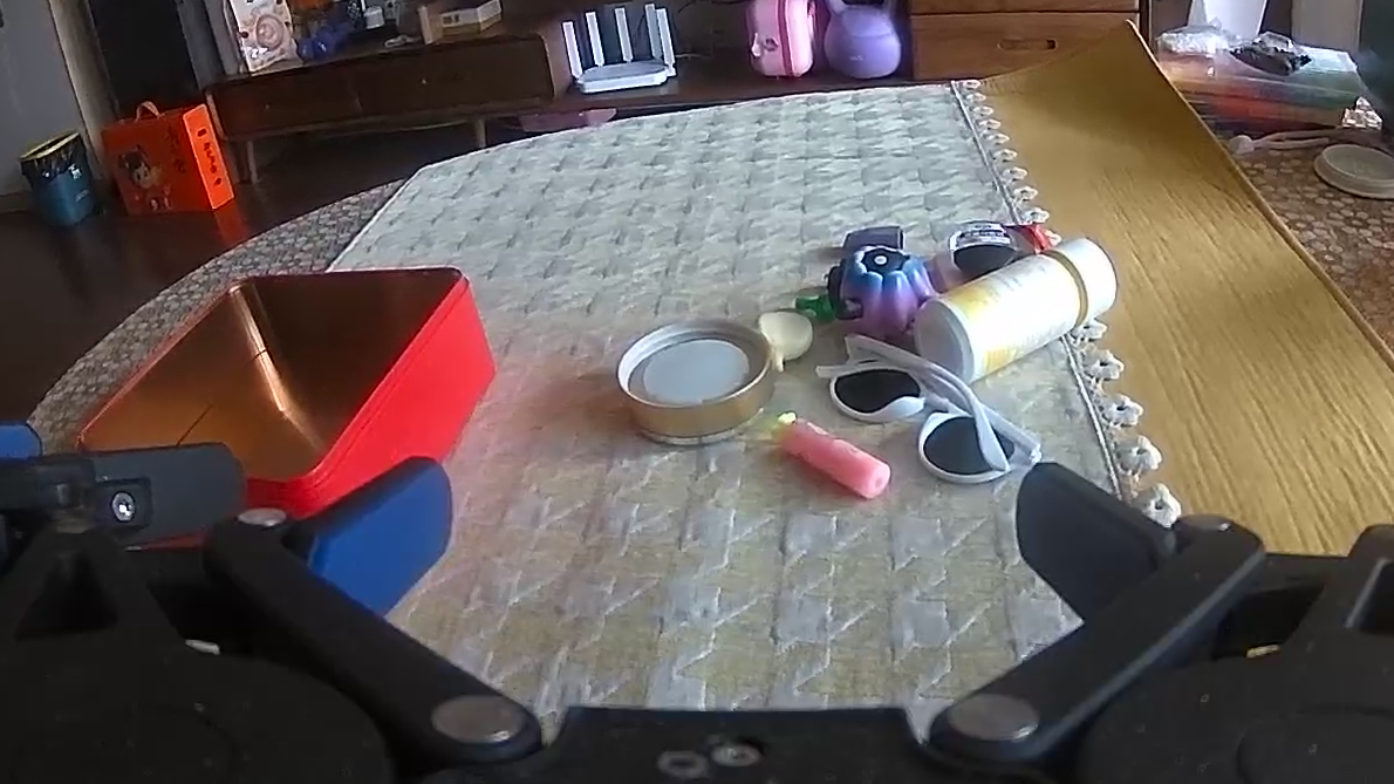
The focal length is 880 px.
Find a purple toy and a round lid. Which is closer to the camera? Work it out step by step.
Purple toy: pixel (876, 286), depth ≈ 43.5 cm
Round lid: pixel (1358, 170), depth ≈ 54.8 cm
Comparison: 43.5 < 54.8
Closer to the camera: purple toy
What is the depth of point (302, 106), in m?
2.177
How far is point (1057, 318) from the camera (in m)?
0.413
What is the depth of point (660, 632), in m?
0.309
